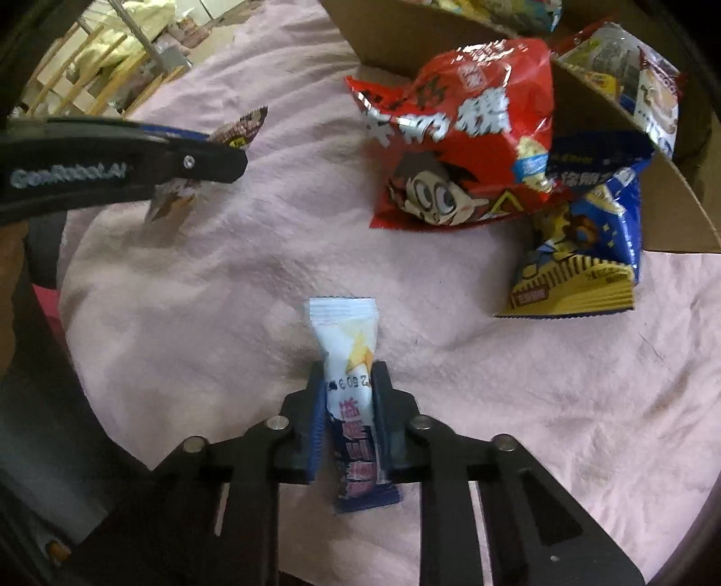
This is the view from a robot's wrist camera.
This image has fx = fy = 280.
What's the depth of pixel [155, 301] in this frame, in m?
Approximately 0.131 meters.
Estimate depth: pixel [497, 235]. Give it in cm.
Maybe 12.0 centimeters.
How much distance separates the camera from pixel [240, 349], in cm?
Close to 12.4 centimeters.
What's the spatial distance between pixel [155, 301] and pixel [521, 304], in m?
Around 0.187 meters, point to point.
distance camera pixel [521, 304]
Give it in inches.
It's about 4.1 inches away.
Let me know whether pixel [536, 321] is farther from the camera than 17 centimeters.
No
